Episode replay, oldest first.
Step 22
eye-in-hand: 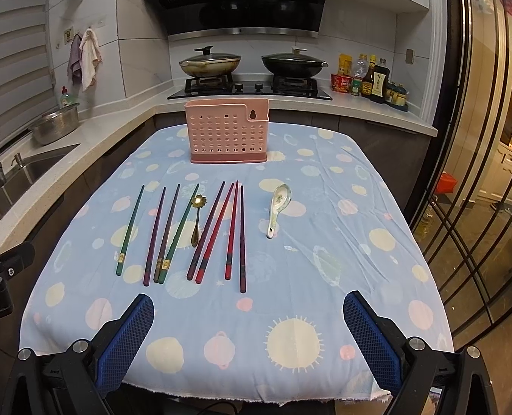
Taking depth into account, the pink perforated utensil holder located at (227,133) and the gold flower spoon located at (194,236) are 26.5cm apart.
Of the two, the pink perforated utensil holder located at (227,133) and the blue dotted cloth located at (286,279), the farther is the pink perforated utensil holder.
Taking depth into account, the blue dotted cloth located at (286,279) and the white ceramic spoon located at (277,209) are 14.6cm apart.
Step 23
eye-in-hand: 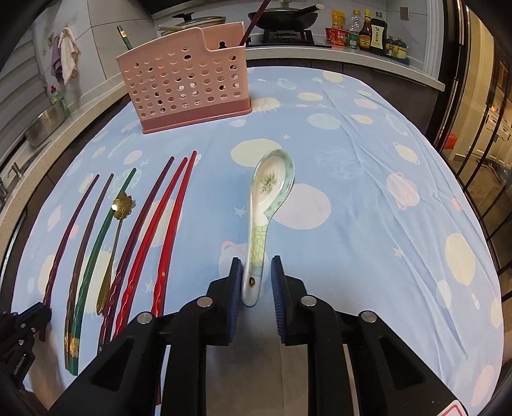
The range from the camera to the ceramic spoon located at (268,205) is 15.3cm.
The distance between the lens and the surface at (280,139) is 21.4cm.
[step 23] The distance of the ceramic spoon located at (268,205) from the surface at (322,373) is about 12.3cm.
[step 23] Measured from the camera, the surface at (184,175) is 18.7cm away.
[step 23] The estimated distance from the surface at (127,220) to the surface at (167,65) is 20.5cm.
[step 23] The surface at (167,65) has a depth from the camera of 18.7cm.
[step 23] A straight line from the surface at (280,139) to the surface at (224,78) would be 12.2cm long.
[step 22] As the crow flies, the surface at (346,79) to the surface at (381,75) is 21.5cm.
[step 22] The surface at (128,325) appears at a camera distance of 7.8cm.
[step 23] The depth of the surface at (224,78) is 22.0cm.
